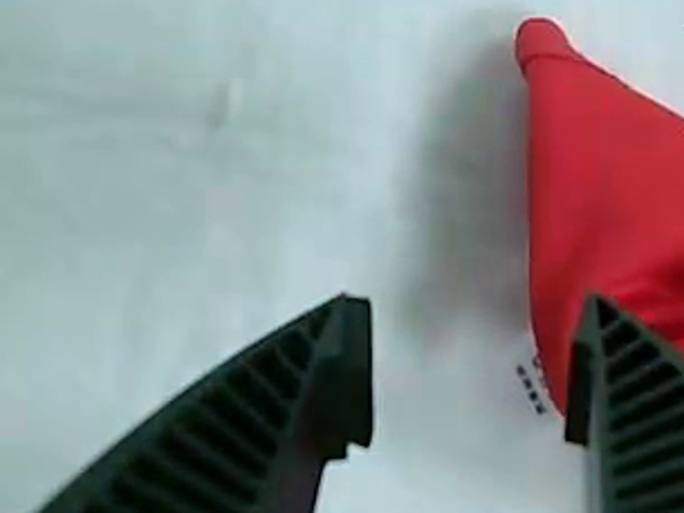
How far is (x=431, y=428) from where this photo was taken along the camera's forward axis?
0.624 ft

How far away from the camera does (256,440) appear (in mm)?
108

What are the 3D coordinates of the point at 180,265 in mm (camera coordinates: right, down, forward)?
(-31, 2, 196)

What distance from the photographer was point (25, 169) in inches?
7.85

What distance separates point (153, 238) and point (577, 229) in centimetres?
8.0

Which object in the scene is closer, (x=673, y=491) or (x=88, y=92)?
(x=673, y=491)

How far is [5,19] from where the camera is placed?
0.657 ft

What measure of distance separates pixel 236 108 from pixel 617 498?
0.122 meters

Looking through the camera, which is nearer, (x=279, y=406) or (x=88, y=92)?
(x=279, y=406)

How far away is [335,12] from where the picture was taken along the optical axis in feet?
0.633

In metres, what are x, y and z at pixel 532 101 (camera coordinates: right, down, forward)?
(0.035, -0.028, 0.181)

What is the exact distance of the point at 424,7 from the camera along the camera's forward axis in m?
0.191

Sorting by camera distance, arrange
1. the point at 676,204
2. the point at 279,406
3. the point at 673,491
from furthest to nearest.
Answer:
the point at 676,204, the point at 279,406, the point at 673,491

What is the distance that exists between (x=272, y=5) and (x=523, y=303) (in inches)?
2.94

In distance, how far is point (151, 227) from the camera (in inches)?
7.74

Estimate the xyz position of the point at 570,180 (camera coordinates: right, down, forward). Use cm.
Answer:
(4.0, -1.3, 17.3)

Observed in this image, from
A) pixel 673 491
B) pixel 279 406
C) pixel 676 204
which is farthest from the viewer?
pixel 676 204

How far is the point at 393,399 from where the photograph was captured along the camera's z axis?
0.627 feet

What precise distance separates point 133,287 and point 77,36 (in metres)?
0.050

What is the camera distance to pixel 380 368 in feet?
0.628

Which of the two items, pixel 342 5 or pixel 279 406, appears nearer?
pixel 279 406

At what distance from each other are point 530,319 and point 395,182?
0.036 m
